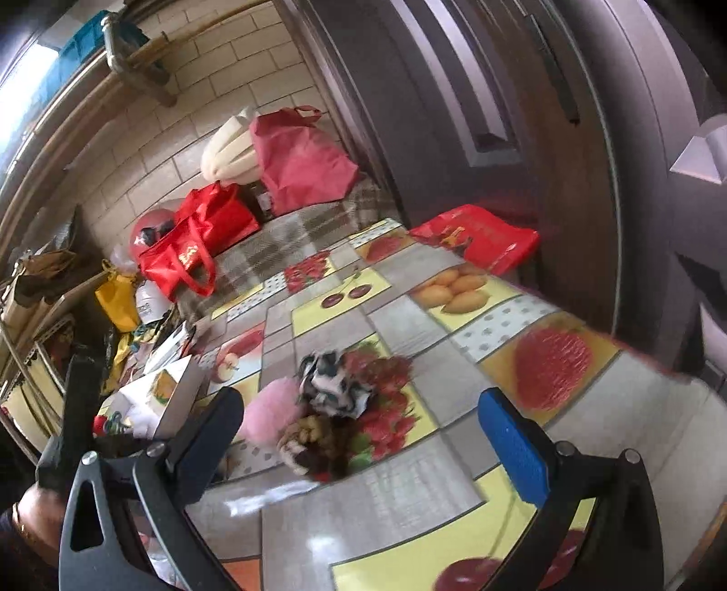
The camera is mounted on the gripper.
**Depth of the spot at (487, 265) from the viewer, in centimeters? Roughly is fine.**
Depth: 56 cm.

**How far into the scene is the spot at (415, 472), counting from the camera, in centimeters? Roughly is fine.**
Roughly 16 cm.

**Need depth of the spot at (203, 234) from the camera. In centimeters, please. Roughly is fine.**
Looks like 68 cm.

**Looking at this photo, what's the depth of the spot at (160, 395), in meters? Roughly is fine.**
Roughly 0.31 m from the viewpoint.

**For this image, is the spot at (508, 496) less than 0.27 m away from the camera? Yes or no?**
Yes

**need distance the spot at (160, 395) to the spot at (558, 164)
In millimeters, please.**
I'd say 630 mm.

